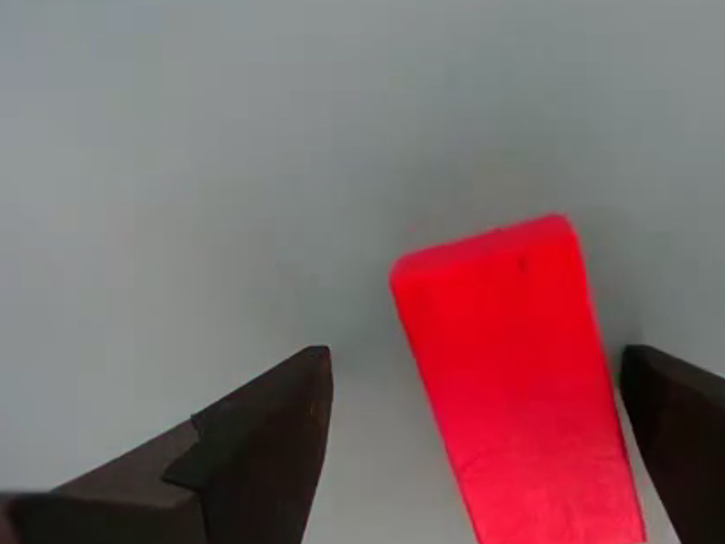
In camera coordinates, point (124, 477) has a depth of 6.3 cm.
Point (530, 149) has a depth from the camera of 9.8 cm.
Measured from the camera, point (149, 511) is 5.2 cm away.
The depth of point (463, 99) is 9.7 cm.
The depth of point (358, 161) is 10.3 cm.
Between point (149, 511) and point (219, 472), the distance is 1.3 cm.
Judging by eye, point (198, 283) is 11.6 cm from the camera.
